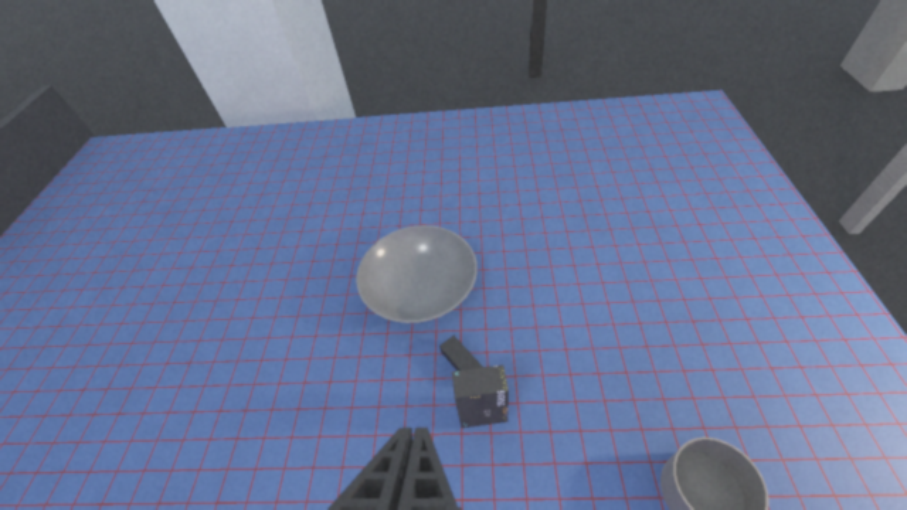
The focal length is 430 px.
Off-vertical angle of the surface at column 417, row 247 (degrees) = 49
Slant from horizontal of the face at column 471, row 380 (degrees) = 0
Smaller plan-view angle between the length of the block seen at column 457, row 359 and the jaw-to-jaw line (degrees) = 52
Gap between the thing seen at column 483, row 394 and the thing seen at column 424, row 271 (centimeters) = 10
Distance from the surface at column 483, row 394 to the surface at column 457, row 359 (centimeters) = 11
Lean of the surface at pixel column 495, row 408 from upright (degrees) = 0
